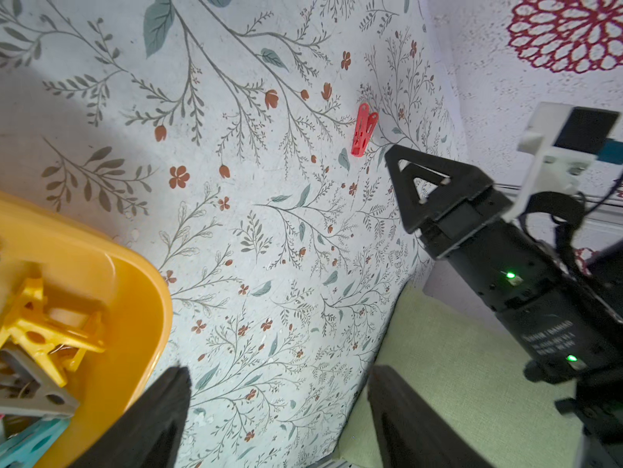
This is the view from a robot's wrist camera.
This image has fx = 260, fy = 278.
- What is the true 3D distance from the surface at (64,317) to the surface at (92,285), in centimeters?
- 2.5 centimeters
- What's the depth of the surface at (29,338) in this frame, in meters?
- 0.132 meters
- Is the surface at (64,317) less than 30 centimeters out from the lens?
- yes
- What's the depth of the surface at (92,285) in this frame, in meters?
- 0.167 meters
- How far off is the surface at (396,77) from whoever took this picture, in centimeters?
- 36.5 centimeters
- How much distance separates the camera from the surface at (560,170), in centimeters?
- 20.7 centimeters
